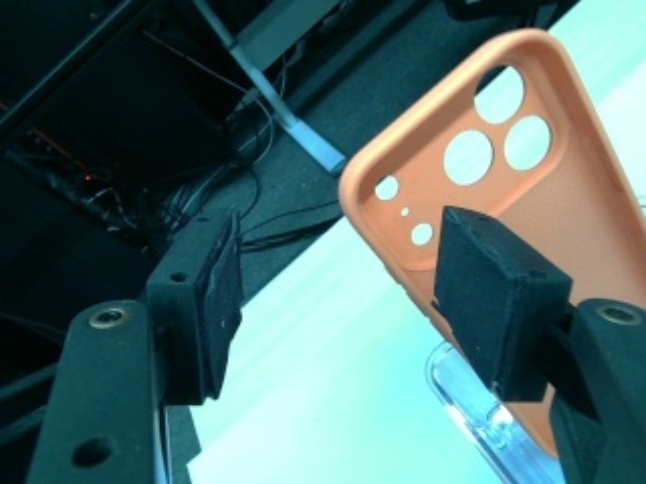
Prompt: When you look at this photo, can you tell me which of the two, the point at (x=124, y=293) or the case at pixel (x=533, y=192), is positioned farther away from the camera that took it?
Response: the point at (x=124, y=293)

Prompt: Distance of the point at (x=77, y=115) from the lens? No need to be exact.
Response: about 142 centimetres

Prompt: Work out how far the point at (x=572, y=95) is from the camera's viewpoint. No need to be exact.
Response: about 13 centimetres

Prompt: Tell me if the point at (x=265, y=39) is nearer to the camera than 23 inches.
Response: no

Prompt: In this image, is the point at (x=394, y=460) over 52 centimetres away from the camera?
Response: no

